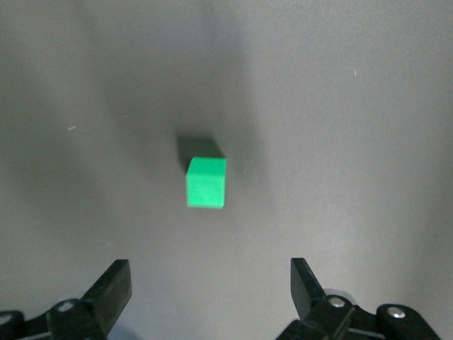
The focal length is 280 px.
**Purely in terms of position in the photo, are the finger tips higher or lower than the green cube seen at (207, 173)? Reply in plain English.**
The finger tips are lower in the photo.

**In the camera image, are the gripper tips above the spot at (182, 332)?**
Yes.

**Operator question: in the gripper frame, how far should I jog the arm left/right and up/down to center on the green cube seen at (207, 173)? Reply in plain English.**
Shift 1.0 cm left and 5.4 cm up.

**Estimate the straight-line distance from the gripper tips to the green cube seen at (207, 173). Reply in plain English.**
roughly 10.8 cm

